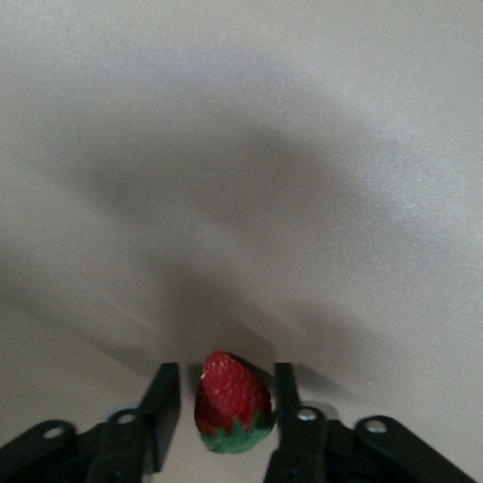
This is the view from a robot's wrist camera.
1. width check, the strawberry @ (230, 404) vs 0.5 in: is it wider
Yes
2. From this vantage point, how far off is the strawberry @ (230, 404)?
5.4 in
